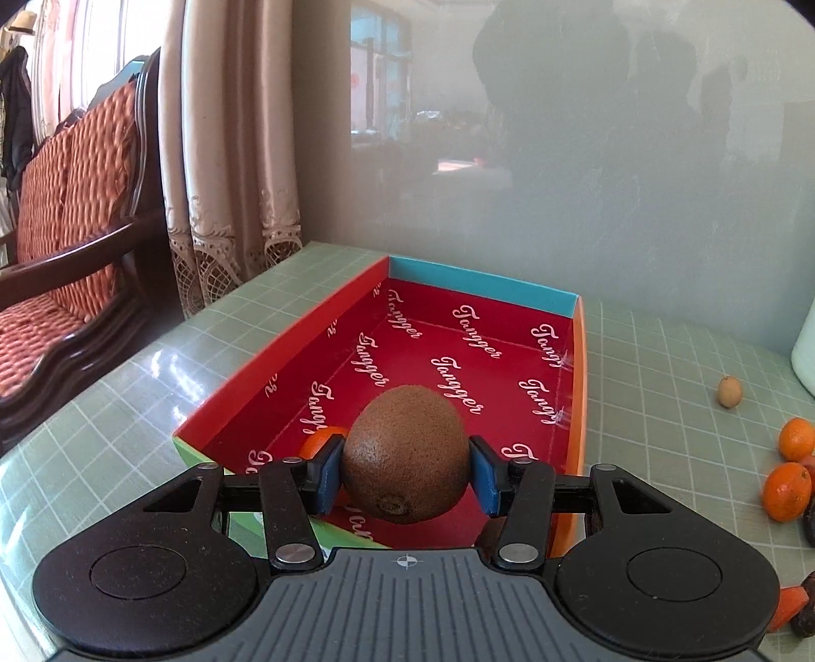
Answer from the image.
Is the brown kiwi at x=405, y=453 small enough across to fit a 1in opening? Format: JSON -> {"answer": false}
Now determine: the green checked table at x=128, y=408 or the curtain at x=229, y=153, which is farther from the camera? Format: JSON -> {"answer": "curtain"}
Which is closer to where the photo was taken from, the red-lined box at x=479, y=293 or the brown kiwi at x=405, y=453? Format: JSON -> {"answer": "brown kiwi"}
